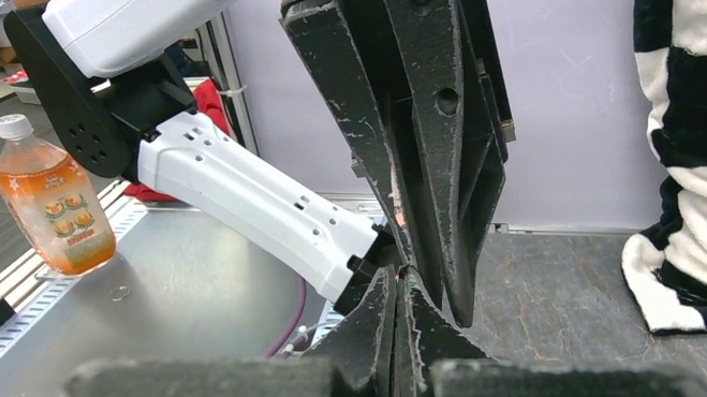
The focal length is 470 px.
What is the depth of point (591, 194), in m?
0.66
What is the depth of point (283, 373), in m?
0.03
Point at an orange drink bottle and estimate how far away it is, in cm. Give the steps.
Position in the image: (53, 195)
Edge pixels: (4, 115), (91, 268)
Apparent span = sqrt((91 - 4)^2 + (268 - 115)^2) = 176 px
Actual span: about 20.0 cm
Distance = focal length * actual span / apparent span = 470 * 20.0 / 176 = 53.4 cm
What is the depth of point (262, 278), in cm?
57.7
